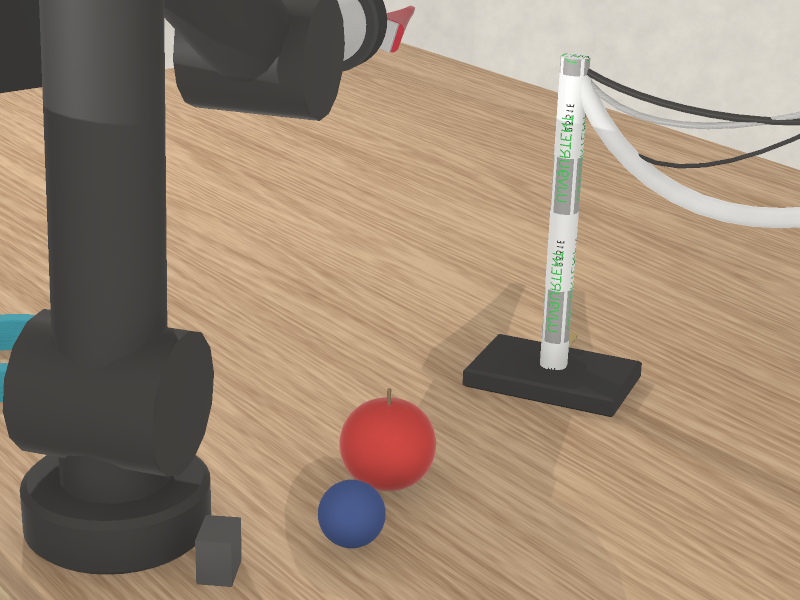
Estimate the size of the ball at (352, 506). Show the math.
Real size ≈ 3.8 cm
Edge pixels: (352, 480), (352, 547)
Size in pixels = 547 − 480 = 67 px
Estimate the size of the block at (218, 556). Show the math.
Real size ≈ 3.9 cm
Edge pixels: (218, 516), (218, 585)
Size in pixels = 585 − 516 = 69 px
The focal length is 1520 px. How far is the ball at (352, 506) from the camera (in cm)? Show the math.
Depth = focal length × real size ÷ size in pixels = 1520 × 3.8 ÷ 67 = 86.2 cm
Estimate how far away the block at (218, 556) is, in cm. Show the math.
Depth = focal length × real size ÷ size in pixels = 1520 × 3.9 ÷ 69 = 85.9 cm
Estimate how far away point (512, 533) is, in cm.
91.4
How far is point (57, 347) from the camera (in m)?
0.845
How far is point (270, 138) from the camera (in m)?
1.660
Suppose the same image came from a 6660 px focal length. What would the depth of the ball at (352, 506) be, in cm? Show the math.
Depth = focal length × real size ÷ size in pixels = 6660 × 3.8 ÷ 67 = 377.7 cm
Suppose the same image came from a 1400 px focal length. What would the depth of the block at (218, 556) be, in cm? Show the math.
Depth = focal length × real size ÷ size in pixels = 1400 × 3.9 ÷ 69 = 79.1 cm
